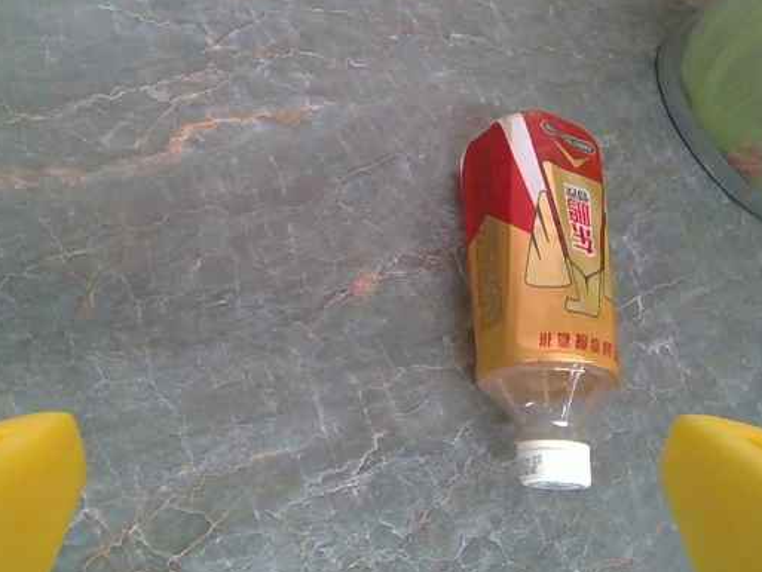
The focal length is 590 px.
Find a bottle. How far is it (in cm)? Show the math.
Pixel: (531, 171)
Edges: (527, 112), (557, 488)
Size in the image = sqrt((557 - 527)**2 + (488 - 112)**2) = 377 px
Actual size ~ 18.0 cm
Depth = focal length * actual size / size in the image = 590 * 18.0 / 377 = 28.2 cm
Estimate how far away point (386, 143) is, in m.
0.337
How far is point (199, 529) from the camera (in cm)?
21.4
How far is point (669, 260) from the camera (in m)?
0.405
